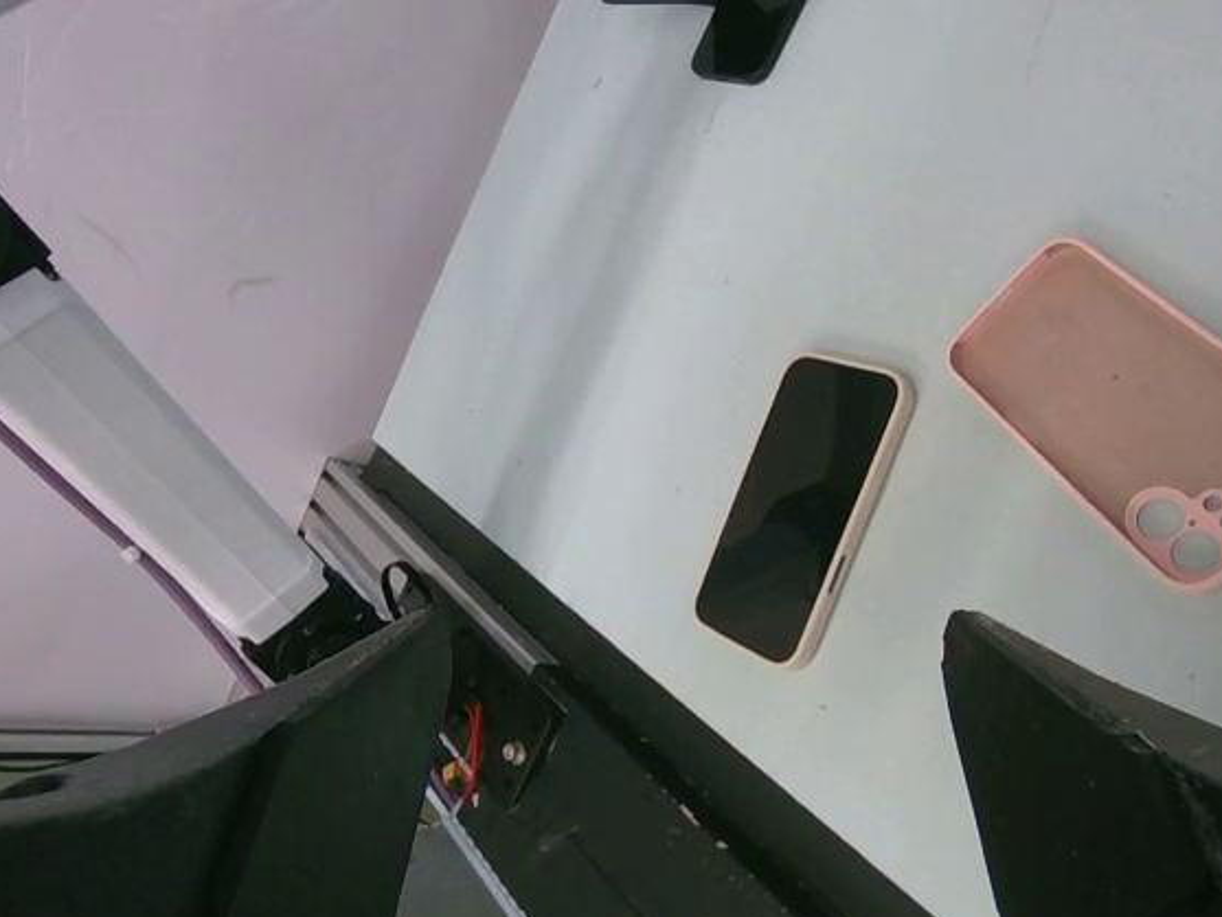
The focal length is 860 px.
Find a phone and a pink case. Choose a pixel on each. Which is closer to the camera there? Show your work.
Phone: pixel (836, 417), depth ≈ 41.1 cm
Pink case: pixel (1168, 433), depth ≈ 32.0 cm
Comparison: 32.0 < 41.1
Closer to the camera: pink case
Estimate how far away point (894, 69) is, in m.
0.448
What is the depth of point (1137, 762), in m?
0.084
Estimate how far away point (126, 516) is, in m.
0.389
